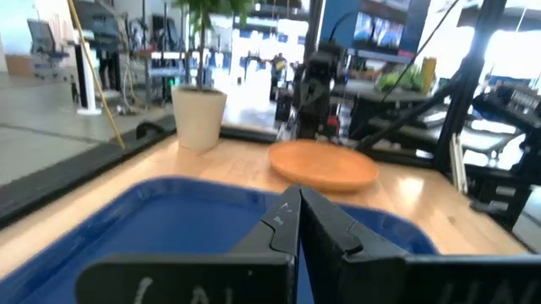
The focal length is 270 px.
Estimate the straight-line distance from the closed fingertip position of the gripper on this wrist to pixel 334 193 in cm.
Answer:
43.6

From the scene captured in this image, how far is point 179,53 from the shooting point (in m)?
5.033

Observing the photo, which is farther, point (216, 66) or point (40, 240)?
point (216, 66)

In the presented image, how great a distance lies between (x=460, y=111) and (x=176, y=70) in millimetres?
5102

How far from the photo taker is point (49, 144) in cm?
263.2

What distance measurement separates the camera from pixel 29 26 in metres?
4.893

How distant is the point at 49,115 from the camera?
3415mm

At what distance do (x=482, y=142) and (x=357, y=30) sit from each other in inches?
25.25

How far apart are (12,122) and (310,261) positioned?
13.634 ft

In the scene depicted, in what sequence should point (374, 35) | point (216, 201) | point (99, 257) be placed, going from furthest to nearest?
point (374, 35)
point (216, 201)
point (99, 257)

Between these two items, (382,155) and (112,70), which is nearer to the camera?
(382,155)

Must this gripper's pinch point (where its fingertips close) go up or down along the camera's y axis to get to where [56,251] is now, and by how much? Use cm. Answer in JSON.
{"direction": "down", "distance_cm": 8.2}

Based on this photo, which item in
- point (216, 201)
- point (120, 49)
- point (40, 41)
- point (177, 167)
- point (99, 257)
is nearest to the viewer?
point (99, 257)

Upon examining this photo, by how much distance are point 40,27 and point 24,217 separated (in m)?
6.518

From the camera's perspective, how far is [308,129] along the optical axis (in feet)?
2.477

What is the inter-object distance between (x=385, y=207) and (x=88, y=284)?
20.70 inches

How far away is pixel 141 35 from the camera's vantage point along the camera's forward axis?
4599mm

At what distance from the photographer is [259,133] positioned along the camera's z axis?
0.809 metres

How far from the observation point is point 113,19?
4185mm

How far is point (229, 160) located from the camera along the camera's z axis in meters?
0.625

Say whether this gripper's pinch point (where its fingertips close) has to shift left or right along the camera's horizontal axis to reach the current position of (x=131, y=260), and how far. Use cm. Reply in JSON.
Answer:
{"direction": "left", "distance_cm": 2.8}

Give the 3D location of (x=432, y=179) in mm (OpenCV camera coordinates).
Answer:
(389, 60, 663)

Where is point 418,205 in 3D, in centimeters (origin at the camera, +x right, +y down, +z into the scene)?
(28.0, 9.8, 52.2)

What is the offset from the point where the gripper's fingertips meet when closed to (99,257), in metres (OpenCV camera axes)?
(-0.206, 0.096, 0.196)

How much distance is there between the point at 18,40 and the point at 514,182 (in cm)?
700.3

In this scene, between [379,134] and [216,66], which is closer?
[379,134]

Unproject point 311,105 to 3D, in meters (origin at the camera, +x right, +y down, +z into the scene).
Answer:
(0.077, -0.098, 0.546)
